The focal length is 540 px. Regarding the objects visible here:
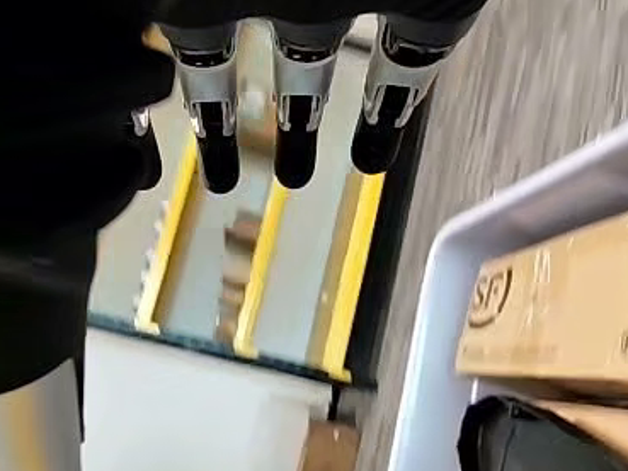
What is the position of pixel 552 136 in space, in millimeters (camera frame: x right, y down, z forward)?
(431, -177, 1032)

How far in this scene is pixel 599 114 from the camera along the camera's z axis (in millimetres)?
935

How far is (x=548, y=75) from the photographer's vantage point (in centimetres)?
110.1

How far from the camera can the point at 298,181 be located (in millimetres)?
195

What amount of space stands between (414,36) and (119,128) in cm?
7.2

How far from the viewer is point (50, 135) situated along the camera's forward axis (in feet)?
0.181

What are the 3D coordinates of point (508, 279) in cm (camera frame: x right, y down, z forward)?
(17.4, 4.1, 49.6)

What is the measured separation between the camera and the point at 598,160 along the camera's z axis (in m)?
0.375

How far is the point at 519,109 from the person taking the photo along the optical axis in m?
1.170

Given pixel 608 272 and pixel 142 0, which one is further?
pixel 608 272

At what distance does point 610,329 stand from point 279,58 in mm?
323

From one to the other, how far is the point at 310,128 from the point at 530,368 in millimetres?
342

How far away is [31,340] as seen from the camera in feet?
0.207

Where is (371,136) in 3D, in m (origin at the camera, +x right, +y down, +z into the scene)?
(0.018, -0.030, 0.171)

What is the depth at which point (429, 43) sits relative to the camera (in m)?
0.116

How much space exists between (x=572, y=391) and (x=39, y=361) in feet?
1.452

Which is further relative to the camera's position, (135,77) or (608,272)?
(608,272)

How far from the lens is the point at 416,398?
0.524 metres

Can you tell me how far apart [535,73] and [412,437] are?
0.894 metres
